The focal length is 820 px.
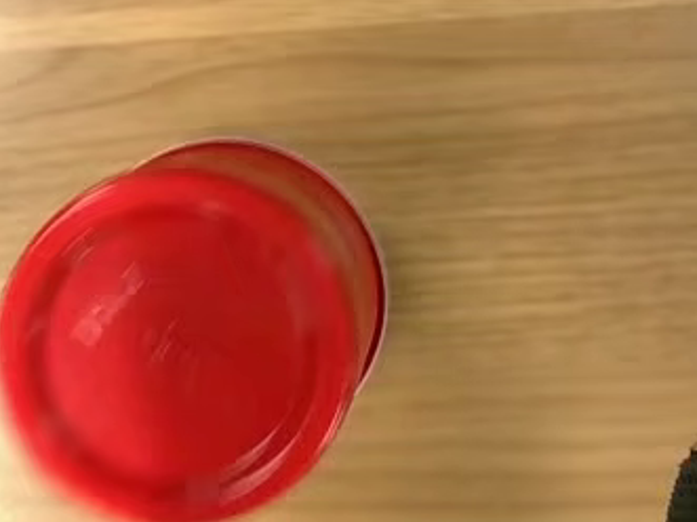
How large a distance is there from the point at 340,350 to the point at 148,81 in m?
0.14

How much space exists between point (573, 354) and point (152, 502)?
0.515 feet

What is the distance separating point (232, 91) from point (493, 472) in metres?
0.14

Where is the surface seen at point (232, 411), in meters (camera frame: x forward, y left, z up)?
(0.140, 0.020, -0.025)

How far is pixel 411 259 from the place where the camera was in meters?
0.25

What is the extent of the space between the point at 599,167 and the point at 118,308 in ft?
0.56

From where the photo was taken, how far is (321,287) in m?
0.14

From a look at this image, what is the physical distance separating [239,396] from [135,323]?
22 millimetres

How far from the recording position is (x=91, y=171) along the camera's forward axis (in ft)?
0.81

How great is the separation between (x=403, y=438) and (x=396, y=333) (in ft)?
0.10

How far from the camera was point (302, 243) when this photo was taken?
140 mm

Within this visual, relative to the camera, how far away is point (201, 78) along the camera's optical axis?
24.8cm

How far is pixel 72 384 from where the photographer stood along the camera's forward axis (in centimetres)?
13.7

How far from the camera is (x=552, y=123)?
0.837ft

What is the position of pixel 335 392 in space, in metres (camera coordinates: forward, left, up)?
(0.143, 0.002, -0.022)

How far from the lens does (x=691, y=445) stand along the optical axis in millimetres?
263

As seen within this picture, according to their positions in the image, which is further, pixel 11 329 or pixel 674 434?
pixel 674 434

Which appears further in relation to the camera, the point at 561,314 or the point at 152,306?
the point at 561,314

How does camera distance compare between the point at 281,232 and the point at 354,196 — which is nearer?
the point at 281,232

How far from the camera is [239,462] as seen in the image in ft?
0.46

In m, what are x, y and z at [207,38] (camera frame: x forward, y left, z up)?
(0.247, 0.044, 0.069)
